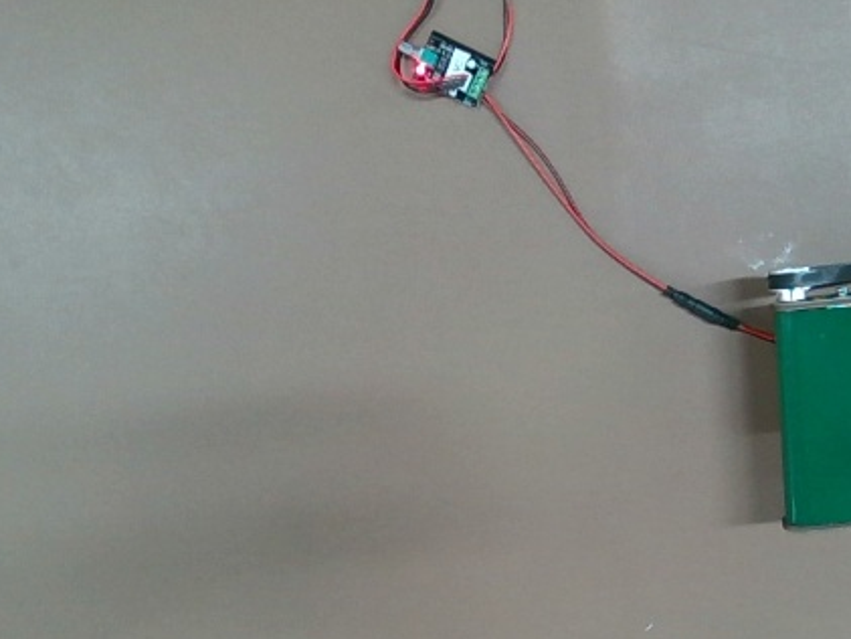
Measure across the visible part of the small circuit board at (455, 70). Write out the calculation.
Real size ≈ 5.2 cm
Endpoints: (418, 52), (486, 85)
Size in pixels = √((486 - 418)² + (85 - 52)²) = 76 px
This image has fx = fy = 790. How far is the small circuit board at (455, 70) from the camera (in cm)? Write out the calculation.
Distance = focal length × real size / size in pixels = 790 × 5.2 / 76 = 54.1 cm
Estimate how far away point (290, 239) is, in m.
0.57
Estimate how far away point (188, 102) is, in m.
0.56
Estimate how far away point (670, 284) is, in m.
0.57
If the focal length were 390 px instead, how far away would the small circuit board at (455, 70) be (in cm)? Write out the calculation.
Distance = focal length × real size / size in pixels = 390 × 5.2 / 76 = 26.7 cm
